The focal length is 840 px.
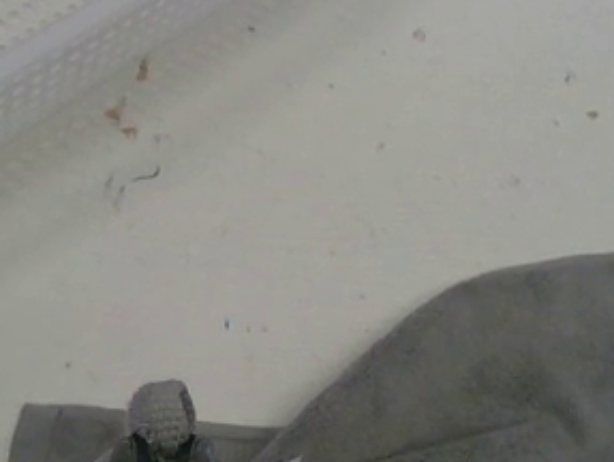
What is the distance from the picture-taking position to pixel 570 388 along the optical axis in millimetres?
416

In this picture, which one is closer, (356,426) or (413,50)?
(356,426)

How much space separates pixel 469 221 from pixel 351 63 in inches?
4.49

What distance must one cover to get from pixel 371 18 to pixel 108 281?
226mm

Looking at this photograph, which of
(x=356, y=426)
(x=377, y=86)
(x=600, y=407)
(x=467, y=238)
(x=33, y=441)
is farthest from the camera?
(x=377, y=86)

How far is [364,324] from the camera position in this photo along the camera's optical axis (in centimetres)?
41.3

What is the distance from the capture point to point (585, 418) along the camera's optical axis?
0.409 m

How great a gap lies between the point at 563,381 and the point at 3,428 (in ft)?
0.879

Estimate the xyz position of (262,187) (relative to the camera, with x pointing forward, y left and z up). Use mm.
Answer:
(439, 24, 22)

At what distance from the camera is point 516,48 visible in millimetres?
514

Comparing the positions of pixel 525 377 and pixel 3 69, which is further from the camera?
pixel 525 377

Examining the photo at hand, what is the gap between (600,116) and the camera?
1.643 feet

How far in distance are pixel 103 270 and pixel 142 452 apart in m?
0.282

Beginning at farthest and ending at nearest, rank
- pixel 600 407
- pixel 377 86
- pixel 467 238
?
pixel 377 86, pixel 467 238, pixel 600 407

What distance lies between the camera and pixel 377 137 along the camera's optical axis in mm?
466

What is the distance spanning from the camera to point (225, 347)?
15.48 inches

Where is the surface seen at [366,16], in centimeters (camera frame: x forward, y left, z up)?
(50.7, -3.3, 12.4)

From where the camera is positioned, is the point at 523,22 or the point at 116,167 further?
the point at 523,22

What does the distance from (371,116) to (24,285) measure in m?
0.208

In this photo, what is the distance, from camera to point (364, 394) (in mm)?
393

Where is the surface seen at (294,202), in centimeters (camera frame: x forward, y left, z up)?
(43.8, 0.7, 1.4)

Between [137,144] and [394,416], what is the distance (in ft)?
0.627

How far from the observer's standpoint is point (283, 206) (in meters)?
0.436
